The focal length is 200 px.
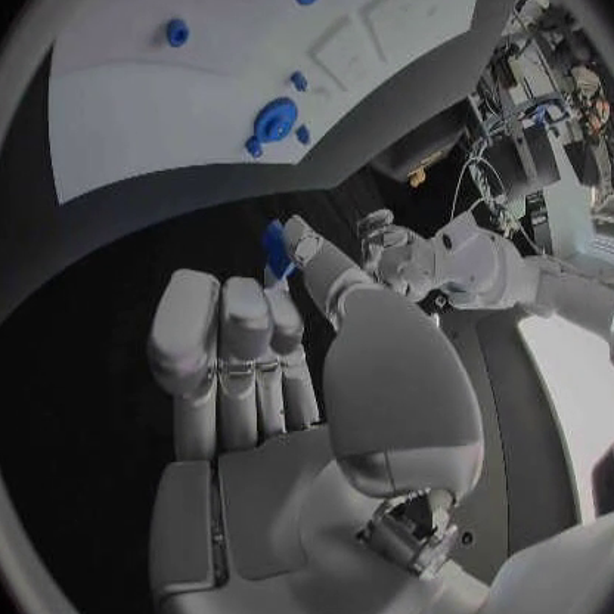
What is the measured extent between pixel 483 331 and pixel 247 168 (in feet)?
8.114

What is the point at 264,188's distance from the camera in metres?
0.407

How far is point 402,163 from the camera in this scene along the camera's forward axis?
3.554 feet

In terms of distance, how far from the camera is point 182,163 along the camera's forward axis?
0.183m

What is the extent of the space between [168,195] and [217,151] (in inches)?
3.29

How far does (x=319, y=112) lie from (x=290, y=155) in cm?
9.4

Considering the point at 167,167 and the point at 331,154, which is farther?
the point at 331,154

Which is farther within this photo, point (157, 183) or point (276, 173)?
point (276, 173)

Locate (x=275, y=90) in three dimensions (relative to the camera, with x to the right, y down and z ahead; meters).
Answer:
(-0.038, -0.190, 0.170)

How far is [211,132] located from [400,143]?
1.287 meters

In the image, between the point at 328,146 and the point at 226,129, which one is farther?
the point at 328,146

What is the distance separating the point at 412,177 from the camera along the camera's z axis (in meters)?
1.605

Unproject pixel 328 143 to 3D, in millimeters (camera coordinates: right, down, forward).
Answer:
(42, -280, 372)

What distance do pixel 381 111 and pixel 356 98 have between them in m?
0.128

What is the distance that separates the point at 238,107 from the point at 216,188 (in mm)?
146

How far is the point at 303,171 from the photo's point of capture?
0.446 metres

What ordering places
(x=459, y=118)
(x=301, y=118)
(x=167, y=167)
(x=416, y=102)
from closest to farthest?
(x=167, y=167) → (x=301, y=118) → (x=416, y=102) → (x=459, y=118)

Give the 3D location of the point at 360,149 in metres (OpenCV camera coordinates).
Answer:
(0.150, -0.364, 0.495)

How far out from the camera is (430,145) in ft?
3.051

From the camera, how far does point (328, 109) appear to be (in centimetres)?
25.0

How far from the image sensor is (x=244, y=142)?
0.224 metres

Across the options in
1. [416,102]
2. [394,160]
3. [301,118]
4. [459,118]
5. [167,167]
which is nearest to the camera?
[167,167]

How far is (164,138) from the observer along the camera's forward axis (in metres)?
0.137
